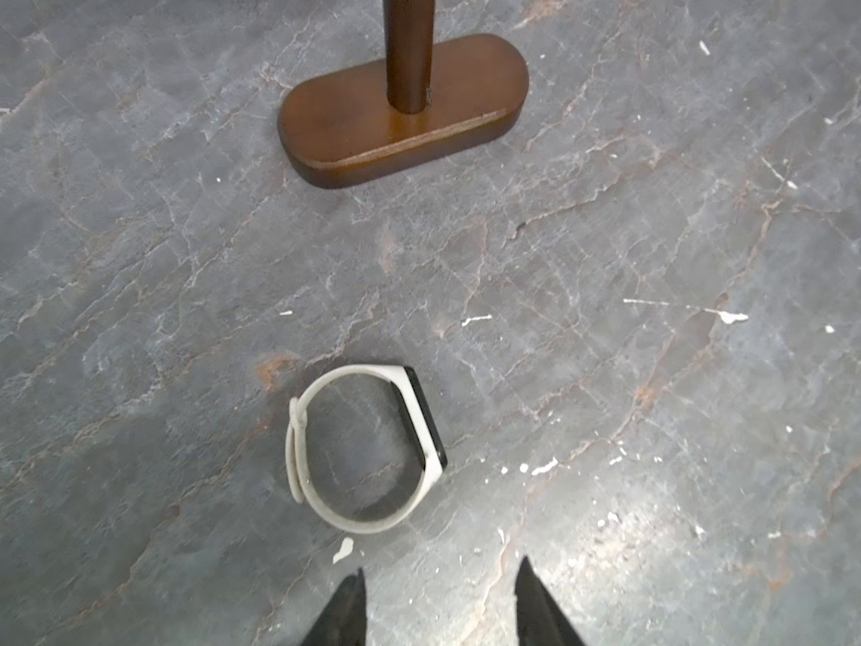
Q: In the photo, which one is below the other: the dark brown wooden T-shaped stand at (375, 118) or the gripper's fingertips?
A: the gripper's fingertips
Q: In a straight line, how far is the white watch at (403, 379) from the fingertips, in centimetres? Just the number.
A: 9
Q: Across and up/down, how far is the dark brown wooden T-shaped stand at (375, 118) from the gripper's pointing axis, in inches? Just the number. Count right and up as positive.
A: [-1, 4]
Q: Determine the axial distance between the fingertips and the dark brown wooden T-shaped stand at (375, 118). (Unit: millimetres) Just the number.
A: 159
